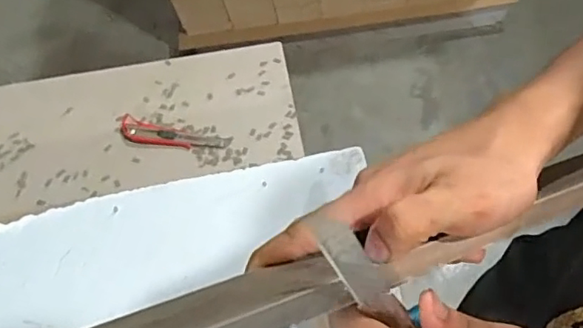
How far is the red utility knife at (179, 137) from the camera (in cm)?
96.9
